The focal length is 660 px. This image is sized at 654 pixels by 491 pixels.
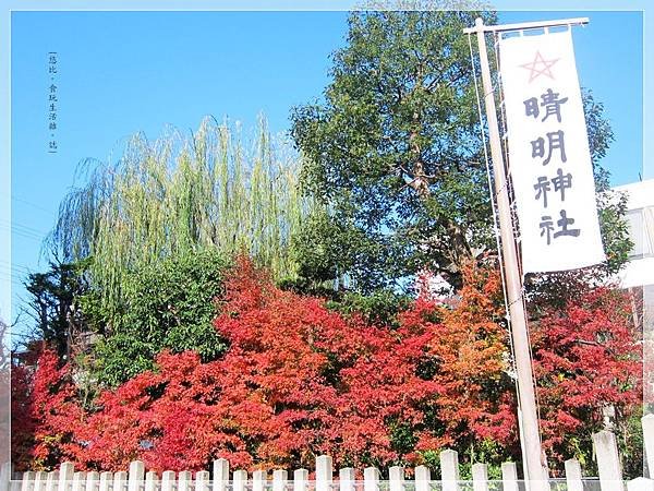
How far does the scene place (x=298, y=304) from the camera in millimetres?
7992

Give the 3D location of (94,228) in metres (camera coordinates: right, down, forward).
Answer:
(-3.75, -0.27, 10.57)

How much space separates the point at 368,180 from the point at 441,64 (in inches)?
68.8

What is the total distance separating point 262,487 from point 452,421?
2.32 meters

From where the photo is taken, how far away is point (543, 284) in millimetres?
7668

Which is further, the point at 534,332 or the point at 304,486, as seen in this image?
the point at 534,332

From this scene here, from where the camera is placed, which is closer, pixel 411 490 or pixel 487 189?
pixel 411 490

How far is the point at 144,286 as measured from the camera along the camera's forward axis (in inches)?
361

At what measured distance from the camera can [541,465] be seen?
5.44 metres

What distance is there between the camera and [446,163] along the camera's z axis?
27.2ft

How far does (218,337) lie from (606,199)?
16.8ft

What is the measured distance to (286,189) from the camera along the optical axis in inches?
434

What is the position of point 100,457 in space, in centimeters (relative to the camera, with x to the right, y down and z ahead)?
(-264, 248, 768)

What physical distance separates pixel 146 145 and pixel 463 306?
6233mm

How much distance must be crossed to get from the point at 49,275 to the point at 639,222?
12.2m

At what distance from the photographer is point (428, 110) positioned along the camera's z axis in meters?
8.09

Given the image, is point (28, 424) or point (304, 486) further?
point (28, 424)

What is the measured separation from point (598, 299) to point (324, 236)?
11.0 feet

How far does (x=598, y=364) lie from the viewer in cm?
689

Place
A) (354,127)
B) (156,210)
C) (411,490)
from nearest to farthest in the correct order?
1. (411,490)
2. (354,127)
3. (156,210)

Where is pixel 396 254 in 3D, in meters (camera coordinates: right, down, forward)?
(0.85, 0.11, 8.09)

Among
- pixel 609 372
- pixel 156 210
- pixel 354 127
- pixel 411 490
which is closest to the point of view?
pixel 411 490

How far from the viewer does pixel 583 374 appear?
7.03 metres
